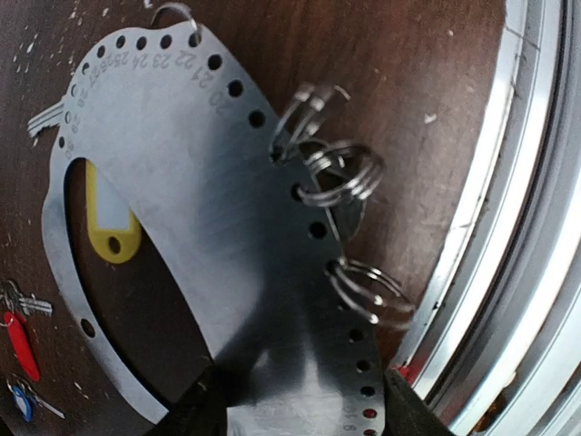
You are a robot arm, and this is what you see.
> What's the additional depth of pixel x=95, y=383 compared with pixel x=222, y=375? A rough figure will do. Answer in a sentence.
The gap is 22 millimetres.
